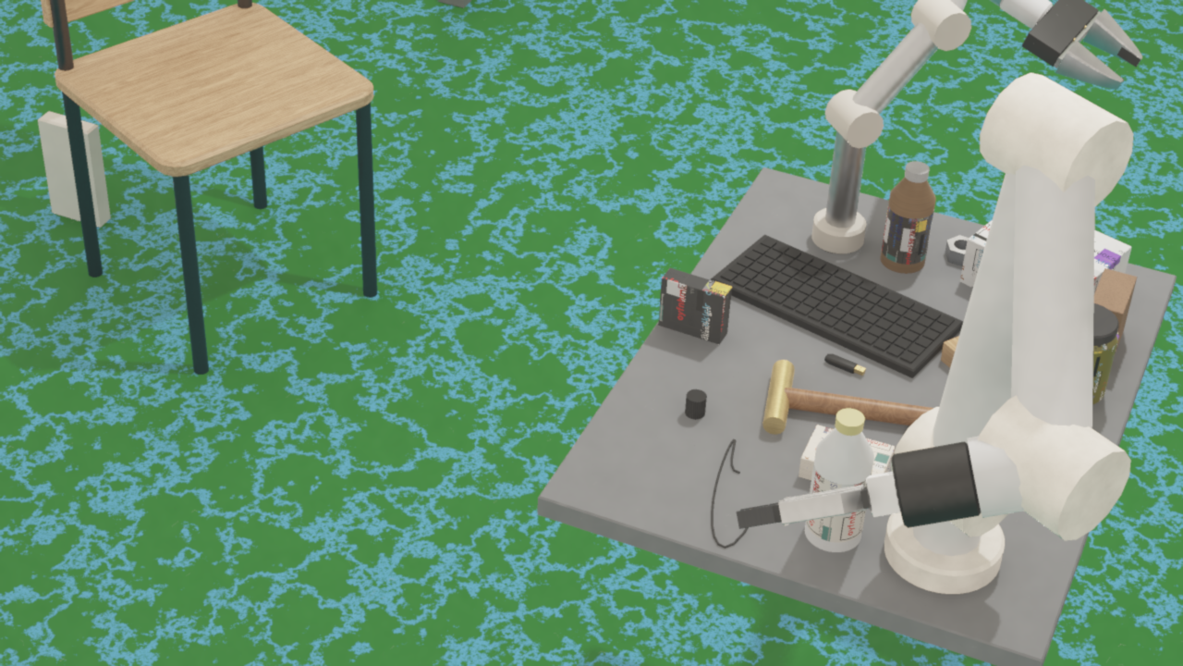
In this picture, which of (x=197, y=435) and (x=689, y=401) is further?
(x=197, y=435)

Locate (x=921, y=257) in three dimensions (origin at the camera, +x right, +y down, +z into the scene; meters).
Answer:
(0.434, -0.099, 2.630)

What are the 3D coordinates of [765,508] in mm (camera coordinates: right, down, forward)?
(164, 164, 1882)

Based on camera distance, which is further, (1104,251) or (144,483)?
(144,483)

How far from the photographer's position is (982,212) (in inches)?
164.26

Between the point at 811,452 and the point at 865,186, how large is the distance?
6.593ft

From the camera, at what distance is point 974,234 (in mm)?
2592

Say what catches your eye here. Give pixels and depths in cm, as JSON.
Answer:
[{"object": "plug", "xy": [844, 364], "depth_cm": 246.4}, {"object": "bottle", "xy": [836, 471], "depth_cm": 214.6}]

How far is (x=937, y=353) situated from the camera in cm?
250.4

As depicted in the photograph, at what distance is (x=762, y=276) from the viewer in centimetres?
259.1

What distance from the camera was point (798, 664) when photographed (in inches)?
124.06

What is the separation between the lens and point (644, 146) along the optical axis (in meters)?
4.324

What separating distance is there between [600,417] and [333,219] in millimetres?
1795

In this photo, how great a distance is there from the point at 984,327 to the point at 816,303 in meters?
0.550

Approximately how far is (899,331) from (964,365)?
0.466 meters

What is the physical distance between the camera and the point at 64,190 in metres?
3.989

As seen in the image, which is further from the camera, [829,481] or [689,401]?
[689,401]

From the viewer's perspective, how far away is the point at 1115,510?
3.462 m
